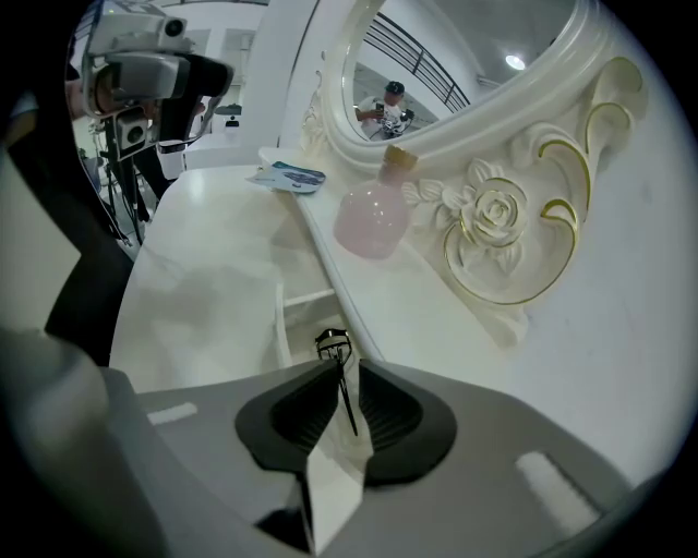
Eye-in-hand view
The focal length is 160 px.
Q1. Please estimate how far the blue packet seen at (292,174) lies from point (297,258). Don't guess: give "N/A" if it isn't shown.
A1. Roughly 15.9 centimeters.

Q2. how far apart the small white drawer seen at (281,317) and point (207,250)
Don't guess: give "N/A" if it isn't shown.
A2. Roughly 22.0 centimeters.

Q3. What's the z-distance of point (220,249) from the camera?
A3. Roughly 22.8 centimeters.

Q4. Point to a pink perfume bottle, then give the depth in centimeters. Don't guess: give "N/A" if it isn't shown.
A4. (370,218), 15.2 centimeters

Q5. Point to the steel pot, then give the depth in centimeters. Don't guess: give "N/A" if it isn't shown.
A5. N/A

